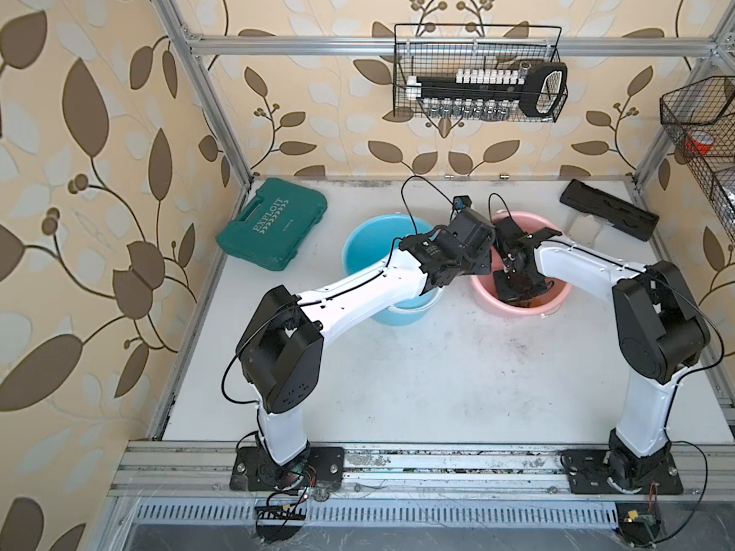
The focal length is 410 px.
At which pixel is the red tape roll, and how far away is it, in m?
(702, 144), 0.822 m
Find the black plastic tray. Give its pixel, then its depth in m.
(639, 223), 1.093 m
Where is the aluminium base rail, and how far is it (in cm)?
(148, 469), 76.6 cm
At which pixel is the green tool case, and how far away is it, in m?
(271, 227), 1.044 m
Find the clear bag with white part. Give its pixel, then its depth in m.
(584, 228), 1.074 m
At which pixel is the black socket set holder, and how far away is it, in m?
(535, 90), 0.846 m
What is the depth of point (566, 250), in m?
0.652
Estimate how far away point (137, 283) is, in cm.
81.2
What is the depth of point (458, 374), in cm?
87.7
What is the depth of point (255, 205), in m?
1.125
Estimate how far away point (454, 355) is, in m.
0.899
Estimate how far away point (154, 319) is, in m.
0.847
